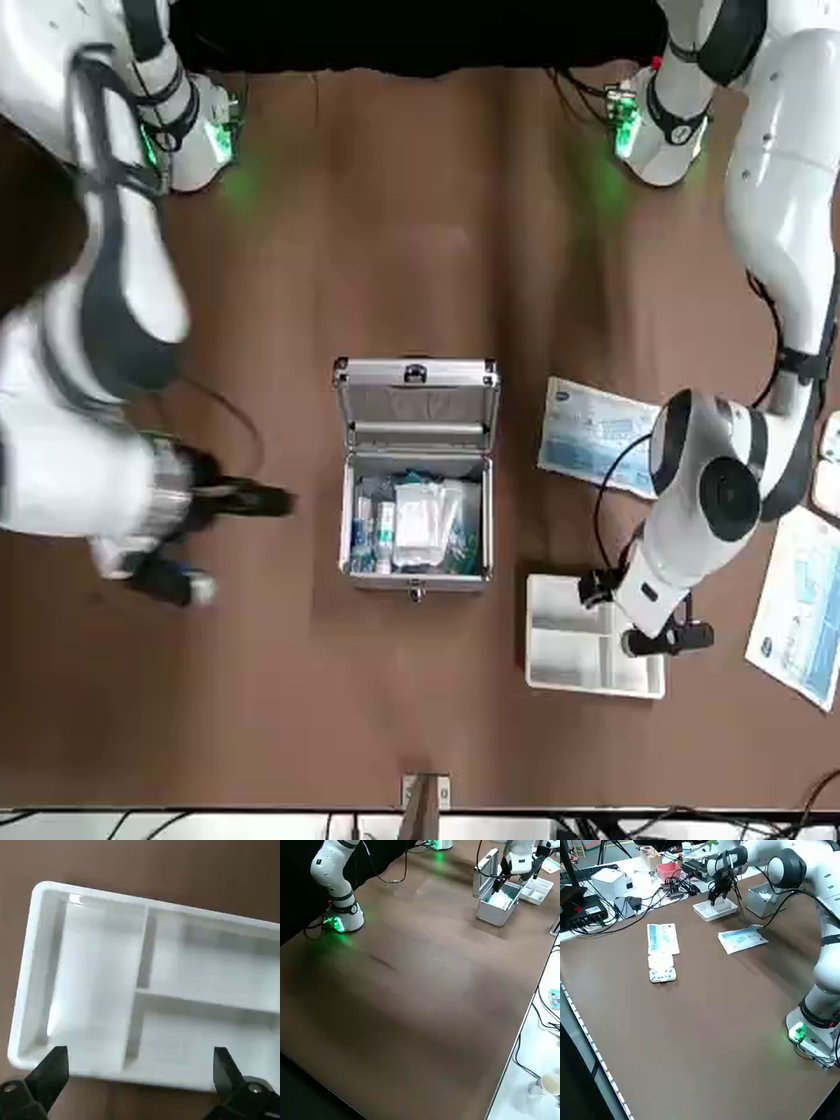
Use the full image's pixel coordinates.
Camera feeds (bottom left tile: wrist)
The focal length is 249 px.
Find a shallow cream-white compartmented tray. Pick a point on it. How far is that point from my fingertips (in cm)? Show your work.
Where the fingertips would meet: pixel (142, 1050), depth ≈ 15.6 cm
Shallow cream-white compartmented tray: pixel (164, 989), depth ≈ 22.8 cm
Ahead = object depth - fingertip depth = 22.8 - 15.6 = 7.2 cm
Right of the fingertips ≈ 1.6 cm
Down from the fingertips ≈ -3.3 cm
Distance = √(ahead² + right² + down²) = √(7.2² + 1.6² + (-3.3)²) = 8.1 cm
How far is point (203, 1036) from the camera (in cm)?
23.3
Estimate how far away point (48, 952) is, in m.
0.210
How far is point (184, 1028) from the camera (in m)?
0.231
